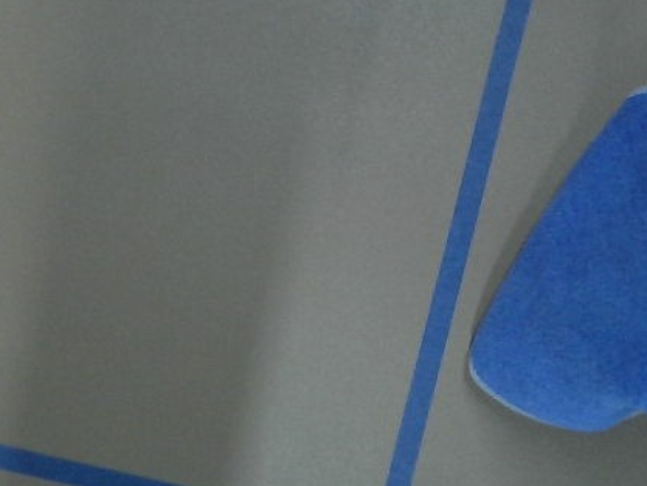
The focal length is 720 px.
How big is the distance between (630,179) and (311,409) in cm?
15.4

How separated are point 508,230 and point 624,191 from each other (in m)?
0.06

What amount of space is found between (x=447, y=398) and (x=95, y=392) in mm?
143

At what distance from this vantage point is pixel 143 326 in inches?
11.78

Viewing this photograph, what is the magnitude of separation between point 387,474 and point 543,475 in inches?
2.55

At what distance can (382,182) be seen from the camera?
289mm

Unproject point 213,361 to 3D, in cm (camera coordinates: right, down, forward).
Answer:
(-4.4, 4.8, 29.9)

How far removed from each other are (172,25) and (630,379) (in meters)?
0.21

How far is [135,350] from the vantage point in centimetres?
30.0

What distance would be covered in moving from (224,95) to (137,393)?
0.13m

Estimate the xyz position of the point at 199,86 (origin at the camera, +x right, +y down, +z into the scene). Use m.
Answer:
(-0.050, -0.063, 0.291)

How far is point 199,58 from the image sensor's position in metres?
0.29

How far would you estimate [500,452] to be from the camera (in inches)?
11.59

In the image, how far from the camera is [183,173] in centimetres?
29.4

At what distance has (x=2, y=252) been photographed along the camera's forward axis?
300mm

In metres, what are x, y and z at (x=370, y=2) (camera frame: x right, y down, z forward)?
(0.019, -0.097, 0.284)

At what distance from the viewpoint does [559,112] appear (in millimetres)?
283

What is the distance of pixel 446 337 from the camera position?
29.2 cm
